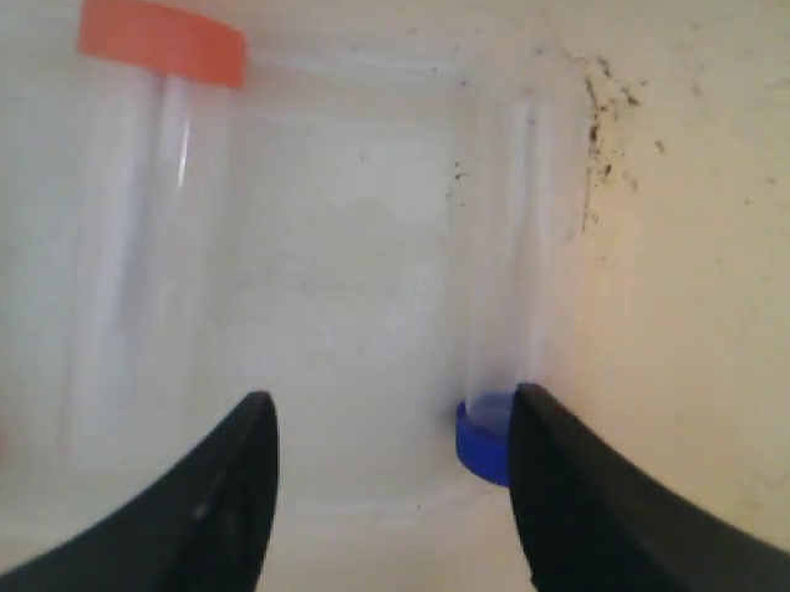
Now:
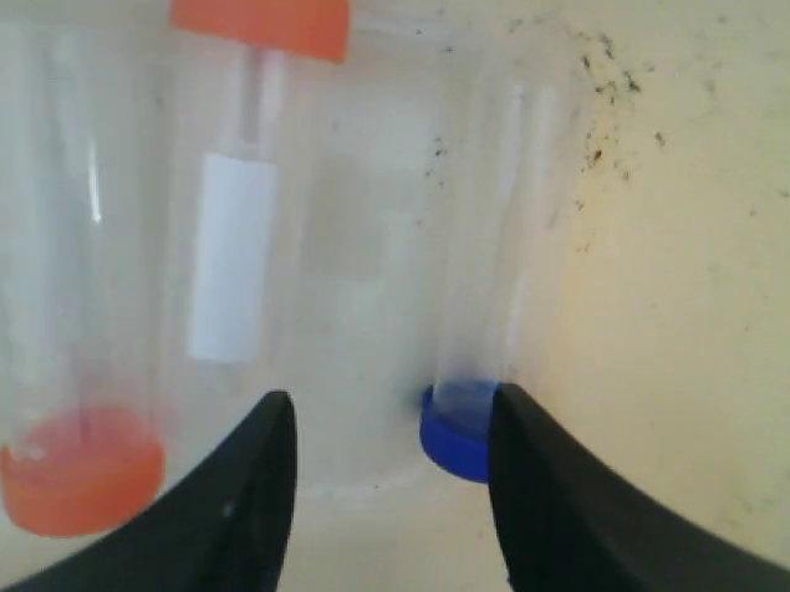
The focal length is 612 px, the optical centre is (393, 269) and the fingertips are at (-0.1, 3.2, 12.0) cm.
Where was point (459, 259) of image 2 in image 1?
[482, 275]
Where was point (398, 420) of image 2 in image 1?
[435, 435]
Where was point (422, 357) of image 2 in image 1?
[454, 373]
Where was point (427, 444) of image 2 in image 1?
[463, 456]
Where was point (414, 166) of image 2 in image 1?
[436, 192]
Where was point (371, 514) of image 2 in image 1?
[409, 532]
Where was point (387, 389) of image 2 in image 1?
[422, 406]
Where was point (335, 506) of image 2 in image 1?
[376, 524]
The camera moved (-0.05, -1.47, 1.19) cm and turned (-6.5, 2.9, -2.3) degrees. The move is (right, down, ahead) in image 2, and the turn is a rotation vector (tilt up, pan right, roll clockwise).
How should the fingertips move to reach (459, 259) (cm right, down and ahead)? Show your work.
In image 1: (482, 275)
Lens distortion: small
With the camera's turn undone = (482, 275) rotated by (6.5, -2.9, 2.3) degrees = (452, 208)
Disparity in y = 208 - 259 = -51 px
Pixels from centre = 208 - 269 = -61 px
Depth = (focal length * move down - pixels from centre * move ahead) / disparity = (612 * (-1.47) - (-61) * 1.19) / (-51) = (-899.64 - (-72.59)) / (-51) = -827.05 / (-51) = 16.2 cm
Right of the camera = (x - centre x) * depth / focal length = (459 - 393) * 16.2 / 612 = 1.7 cm
Down from the camera = (y - centre y) * depth / focal length = (259 - 269) * 16.2 / 612 = -0.3 cm
Offset = (right, down, depth) - fingertips = (1.7, -0.3, 16.2) - (-0.1, 3.2, 12.0) = (1.8, -3.5, 4.2) cm
Between the fingers? no
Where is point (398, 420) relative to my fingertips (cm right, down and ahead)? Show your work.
In image 1: (435, 435)
Lens distortion: small
With the camera's turn undone = (435, 435) rotated by (6.5, -2.9, 2.3) degrees = (398, 363)
Disparity in y = 363 - 420 = -57 px
Pixels from centre = 363 - 269 = 94 px
Depth = (focal length * move down - pixels from centre * move ahead) / disparity = (612 * (-1.47) - 94 * 1.19) / (-57) = (-899.64 - 111.86) / (-57) = -1011.5 / (-57) = 17.7 cm
Right of the camera = (x - centre x) * depth / focal length = (398 - 393) * 17.7 / 612 = 0.1 cm
Down from the camera = (y - centre y) * depth / focal length = (420 - 269) * 17.7 / 612 = 4.4 cm
Offset = (right, down, depth) - fingertips = (0.1, 4.4, 17.7) - (-0.1, 3.2, 12.0) = (0.2, 1.2, 5.7) cm
Between the fingers? no
